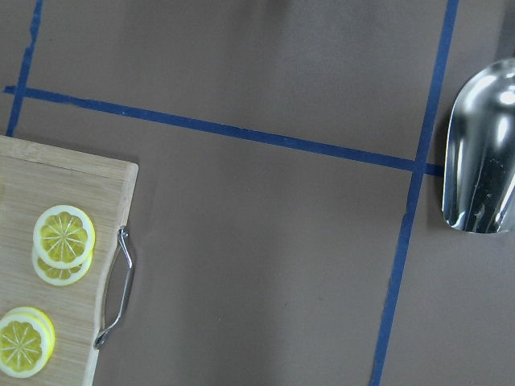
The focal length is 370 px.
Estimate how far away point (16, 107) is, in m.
0.378
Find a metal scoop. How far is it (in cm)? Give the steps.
Pixel: (478, 205)
Opposite edges: (478, 73), (478, 232)
Apparent size = 232 − 73 = 159 px
Physical size ≈ 13.5 cm
Depth = focal length × physical size ÷ apparent size = 370 × 13.5 ÷ 159 = 31.4 cm
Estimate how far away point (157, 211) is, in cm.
36.2
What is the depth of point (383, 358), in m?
0.341
